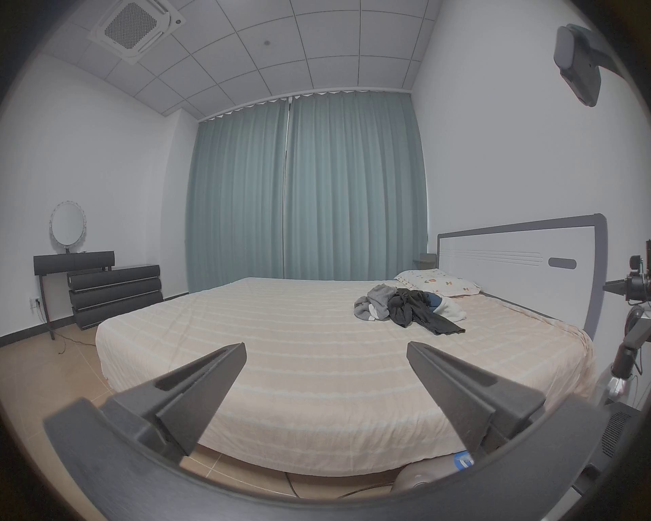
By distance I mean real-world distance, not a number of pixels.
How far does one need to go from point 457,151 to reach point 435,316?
1.39 metres

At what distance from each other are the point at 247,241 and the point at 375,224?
5.152ft

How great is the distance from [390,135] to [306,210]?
1.40 meters

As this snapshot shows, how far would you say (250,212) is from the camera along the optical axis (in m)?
2.07

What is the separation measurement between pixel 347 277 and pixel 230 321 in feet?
4.83

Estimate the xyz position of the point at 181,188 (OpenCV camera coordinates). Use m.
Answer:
(-2.133, -1.069, 2.066)

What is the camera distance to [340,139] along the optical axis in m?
1.88

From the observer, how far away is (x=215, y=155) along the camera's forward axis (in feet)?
6.85

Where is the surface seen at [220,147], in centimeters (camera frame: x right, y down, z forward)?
(-153.1, -165.2, 207.2)

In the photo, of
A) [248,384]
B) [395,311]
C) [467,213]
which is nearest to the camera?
[248,384]

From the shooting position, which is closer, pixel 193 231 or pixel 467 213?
pixel 467 213

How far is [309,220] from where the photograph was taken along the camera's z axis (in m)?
2.00

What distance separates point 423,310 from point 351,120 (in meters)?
2.30

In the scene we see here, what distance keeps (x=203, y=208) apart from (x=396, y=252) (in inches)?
104.43

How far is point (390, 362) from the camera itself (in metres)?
0.42

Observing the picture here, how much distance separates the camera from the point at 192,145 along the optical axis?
2.08 meters

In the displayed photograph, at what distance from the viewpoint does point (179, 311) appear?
0.71m

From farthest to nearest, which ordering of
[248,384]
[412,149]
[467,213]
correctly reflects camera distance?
[412,149], [467,213], [248,384]

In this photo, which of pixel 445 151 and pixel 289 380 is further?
pixel 445 151

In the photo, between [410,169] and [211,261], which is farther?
[211,261]

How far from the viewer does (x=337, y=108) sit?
6.075 ft

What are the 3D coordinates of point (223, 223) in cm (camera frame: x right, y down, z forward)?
(-135.3, -49.3, 212.7)

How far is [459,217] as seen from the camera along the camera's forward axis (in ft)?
3.97
